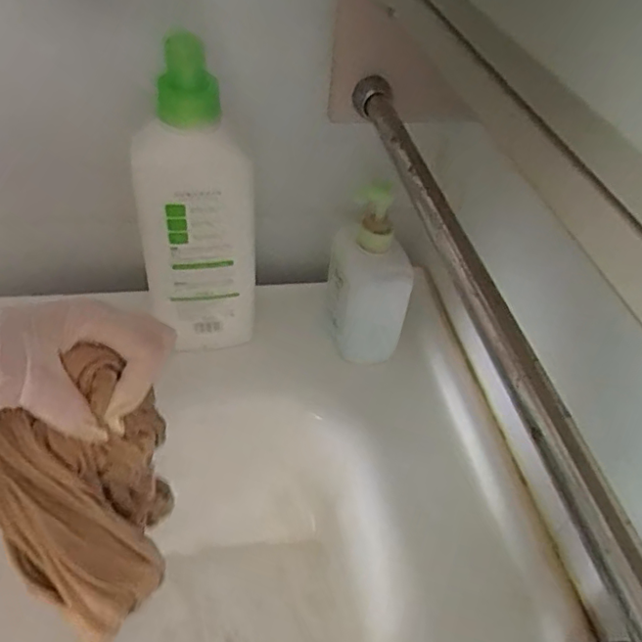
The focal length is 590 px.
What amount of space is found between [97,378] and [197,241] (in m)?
0.195

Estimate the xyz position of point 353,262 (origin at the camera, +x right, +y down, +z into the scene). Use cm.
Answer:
(2.9, -5.1, 52.0)

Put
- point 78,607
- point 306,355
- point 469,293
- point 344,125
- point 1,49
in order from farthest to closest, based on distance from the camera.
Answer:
point 306,355 > point 344,125 > point 1,49 > point 78,607 > point 469,293

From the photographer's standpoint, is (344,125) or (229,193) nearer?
(229,193)

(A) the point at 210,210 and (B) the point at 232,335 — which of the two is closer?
(A) the point at 210,210

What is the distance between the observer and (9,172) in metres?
0.502

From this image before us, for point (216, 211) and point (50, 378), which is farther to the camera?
point (216, 211)

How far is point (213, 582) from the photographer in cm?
53.3

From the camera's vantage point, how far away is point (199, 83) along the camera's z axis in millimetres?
421

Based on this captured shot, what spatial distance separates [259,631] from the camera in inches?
20.03

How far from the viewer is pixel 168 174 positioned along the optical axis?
0.441 m

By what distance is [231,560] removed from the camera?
54.8cm

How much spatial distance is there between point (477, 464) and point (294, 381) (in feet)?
0.609

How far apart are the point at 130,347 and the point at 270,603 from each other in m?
0.315

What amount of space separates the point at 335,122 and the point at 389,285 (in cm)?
15.8

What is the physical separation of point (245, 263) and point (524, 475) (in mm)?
291

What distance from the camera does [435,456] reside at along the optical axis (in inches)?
20.90

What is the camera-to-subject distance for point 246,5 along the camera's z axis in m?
0.665

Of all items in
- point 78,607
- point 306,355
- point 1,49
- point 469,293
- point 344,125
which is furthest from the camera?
point 306,355

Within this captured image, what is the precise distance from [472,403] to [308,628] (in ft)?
0.798

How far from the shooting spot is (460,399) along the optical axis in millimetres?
537

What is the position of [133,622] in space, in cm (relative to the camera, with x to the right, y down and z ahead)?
(-15.8, 25.4, 49.8)

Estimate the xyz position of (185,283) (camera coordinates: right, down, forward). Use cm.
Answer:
(-11.7, -3.3, 51.2)
